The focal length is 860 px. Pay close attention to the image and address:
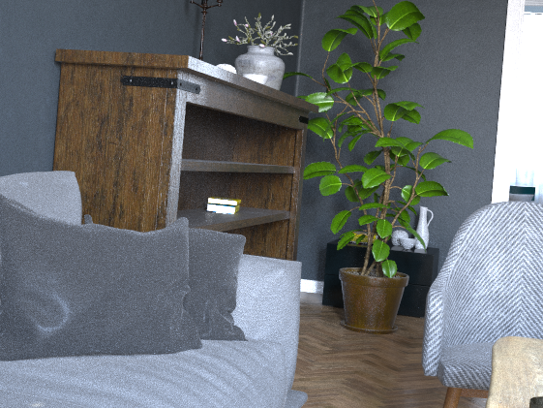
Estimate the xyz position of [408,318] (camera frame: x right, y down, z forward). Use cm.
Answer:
(82, 68, 512)

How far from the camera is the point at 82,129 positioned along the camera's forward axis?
9.01ft

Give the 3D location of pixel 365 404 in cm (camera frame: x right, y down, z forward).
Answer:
(35, 74, 320)

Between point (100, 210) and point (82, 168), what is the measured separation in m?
0.15

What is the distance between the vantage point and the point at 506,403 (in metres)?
1.28

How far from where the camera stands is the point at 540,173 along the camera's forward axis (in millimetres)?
9735

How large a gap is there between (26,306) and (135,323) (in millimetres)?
231

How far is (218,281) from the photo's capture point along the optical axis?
2173 millimetres

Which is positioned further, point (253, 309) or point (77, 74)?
point (77, 74)

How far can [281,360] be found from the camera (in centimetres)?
216

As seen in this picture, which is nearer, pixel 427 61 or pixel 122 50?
pixel 122 50

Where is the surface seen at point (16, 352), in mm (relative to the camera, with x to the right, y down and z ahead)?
(-515, 299, 1757)

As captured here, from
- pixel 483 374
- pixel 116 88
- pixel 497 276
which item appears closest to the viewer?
pixel 483 374

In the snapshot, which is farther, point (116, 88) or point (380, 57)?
point (380, 57)

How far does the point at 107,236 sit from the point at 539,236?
1.29m

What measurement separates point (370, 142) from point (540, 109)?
4724mm

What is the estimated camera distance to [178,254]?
2.02 m

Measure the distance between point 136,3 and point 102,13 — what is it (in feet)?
0.98

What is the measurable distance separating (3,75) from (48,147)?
1.15ft

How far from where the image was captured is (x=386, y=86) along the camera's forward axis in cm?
568

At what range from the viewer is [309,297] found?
5.62m

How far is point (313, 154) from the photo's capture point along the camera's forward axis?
5.82 metres

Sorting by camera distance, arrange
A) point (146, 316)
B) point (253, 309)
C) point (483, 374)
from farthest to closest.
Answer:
point (253, 309)
point (483, 374)
point (146, 316)
